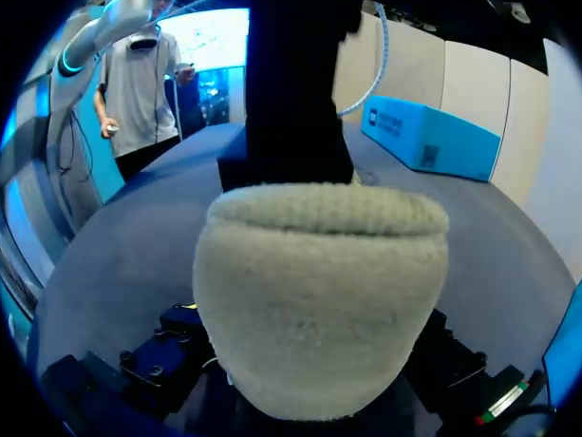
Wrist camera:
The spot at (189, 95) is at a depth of 148 centimeters.
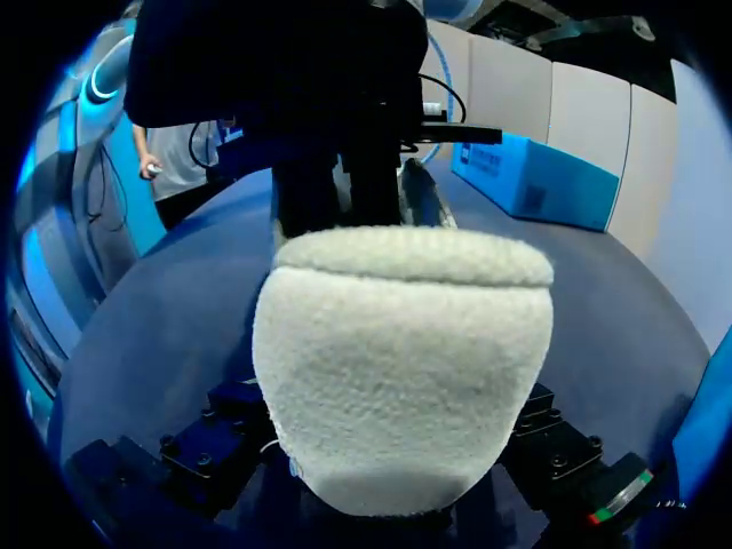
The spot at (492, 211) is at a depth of 38 centimeters.
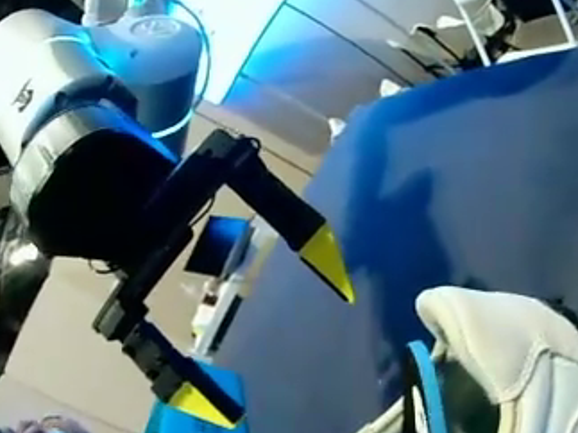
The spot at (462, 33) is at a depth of 158 centimeters.
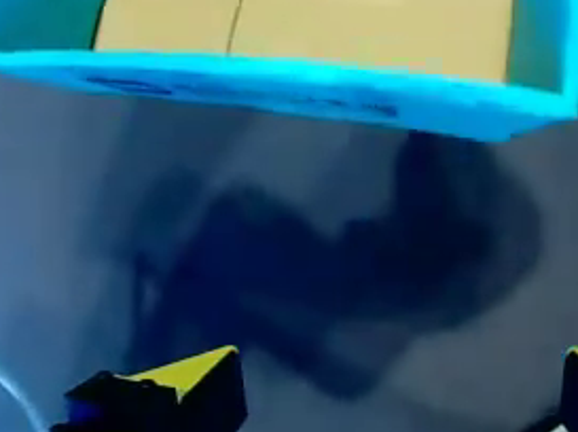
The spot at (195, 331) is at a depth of 37 centimeters.
